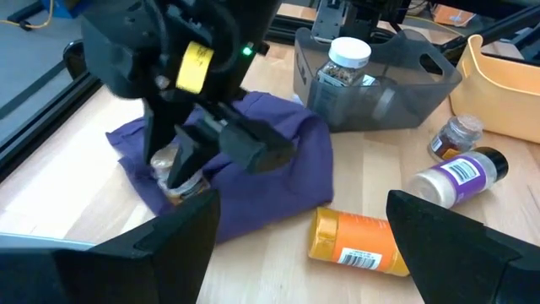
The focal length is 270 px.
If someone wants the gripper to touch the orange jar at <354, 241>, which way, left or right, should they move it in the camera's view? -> Right.
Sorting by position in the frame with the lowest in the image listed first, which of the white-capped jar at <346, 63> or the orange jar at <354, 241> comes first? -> The orange jar.
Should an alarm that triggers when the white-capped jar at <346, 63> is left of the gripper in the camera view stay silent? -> Yes.
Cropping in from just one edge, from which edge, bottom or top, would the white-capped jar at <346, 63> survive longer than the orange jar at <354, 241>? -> Bottom.
